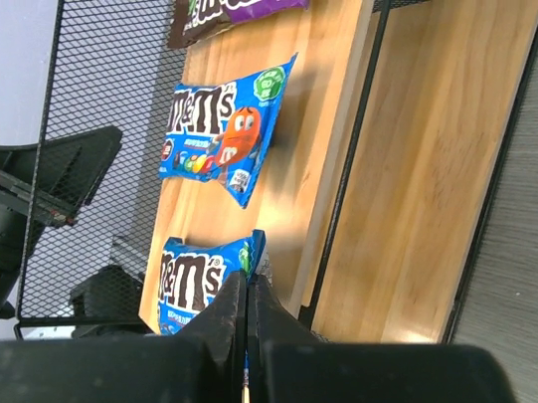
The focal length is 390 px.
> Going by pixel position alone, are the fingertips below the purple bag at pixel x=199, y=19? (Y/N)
Y.
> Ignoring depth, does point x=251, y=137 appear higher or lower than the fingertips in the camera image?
Point x=251, y=137 is higher in the camera image.
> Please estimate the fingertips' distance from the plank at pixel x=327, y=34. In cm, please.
11.3 centimetres away.
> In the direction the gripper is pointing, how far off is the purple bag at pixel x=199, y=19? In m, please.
0.156 metres.
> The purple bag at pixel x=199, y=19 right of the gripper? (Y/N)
N
